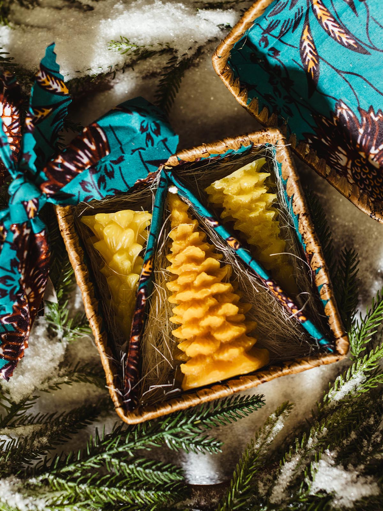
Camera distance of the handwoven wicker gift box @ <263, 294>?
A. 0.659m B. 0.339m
B

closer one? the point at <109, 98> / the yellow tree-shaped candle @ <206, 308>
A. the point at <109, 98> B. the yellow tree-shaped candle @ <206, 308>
B

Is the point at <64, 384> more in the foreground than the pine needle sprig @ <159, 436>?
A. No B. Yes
A

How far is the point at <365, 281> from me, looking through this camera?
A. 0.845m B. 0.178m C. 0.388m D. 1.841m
C

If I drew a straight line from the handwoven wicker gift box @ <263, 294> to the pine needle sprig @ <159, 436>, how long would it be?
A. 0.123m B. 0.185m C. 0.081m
A

